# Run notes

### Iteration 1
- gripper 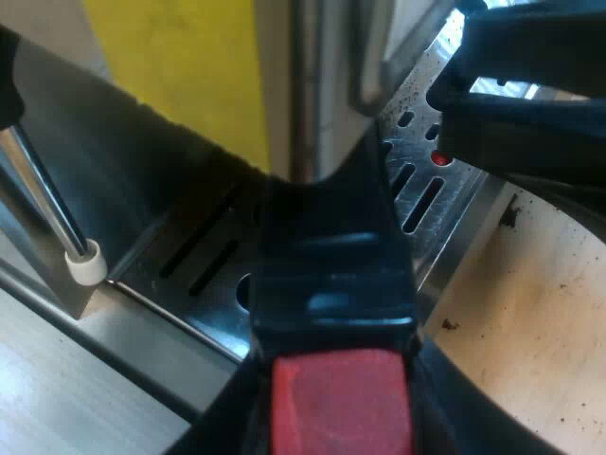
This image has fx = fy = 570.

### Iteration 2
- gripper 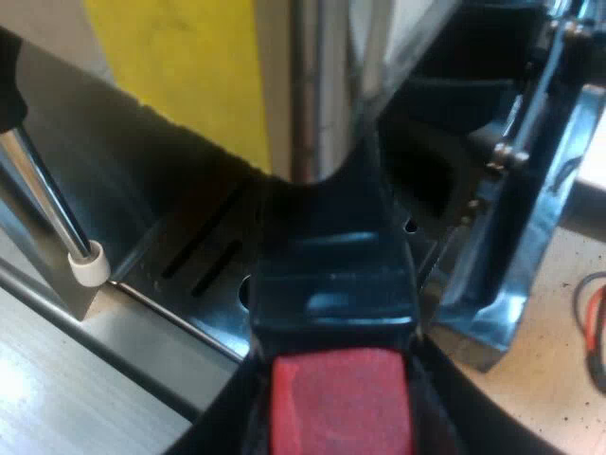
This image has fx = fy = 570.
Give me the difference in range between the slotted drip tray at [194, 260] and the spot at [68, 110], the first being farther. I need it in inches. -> Roughly 3.2 inches.
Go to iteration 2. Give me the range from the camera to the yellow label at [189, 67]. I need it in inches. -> It's roughly 2.5 inches from the lens.
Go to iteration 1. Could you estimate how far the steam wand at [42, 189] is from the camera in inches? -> It's about 7.0 inches away.
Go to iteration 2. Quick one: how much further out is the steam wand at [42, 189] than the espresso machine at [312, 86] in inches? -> By about 4.6 inches.
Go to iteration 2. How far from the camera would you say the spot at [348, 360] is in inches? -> Roughly 3.3 inches from the viewpoint.
